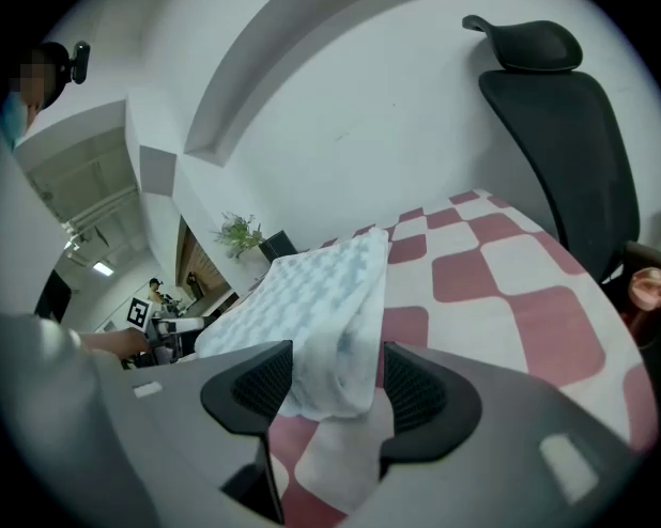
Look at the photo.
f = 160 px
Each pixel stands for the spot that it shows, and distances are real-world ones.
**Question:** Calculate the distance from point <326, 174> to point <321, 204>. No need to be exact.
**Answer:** around 11 centimetres

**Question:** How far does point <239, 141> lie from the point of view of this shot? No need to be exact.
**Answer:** around 55 centimetres

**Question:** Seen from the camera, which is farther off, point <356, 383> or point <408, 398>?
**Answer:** point <356, 383>

